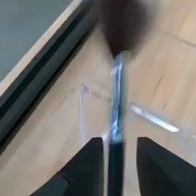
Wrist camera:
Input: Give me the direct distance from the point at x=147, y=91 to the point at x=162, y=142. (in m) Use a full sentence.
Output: In the real scene, the point at x=147, y=91 and the point at x=162, y=142 are separated by 0.047 meters, point to point.
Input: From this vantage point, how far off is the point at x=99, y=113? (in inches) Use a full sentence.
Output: Relative to the camera, the point at x=99, y=113 sits at a depth of 8.7 inches.
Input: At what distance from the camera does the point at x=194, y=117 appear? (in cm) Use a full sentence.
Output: The point at x=194, y=117 has a depth from the camera of 22.0 centimeters.
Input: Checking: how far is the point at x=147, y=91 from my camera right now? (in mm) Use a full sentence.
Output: The range from the camera to the point at x=147, y=91 is 233 millimeters.
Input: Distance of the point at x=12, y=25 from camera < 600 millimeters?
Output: no
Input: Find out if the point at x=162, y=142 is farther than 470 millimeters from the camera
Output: no
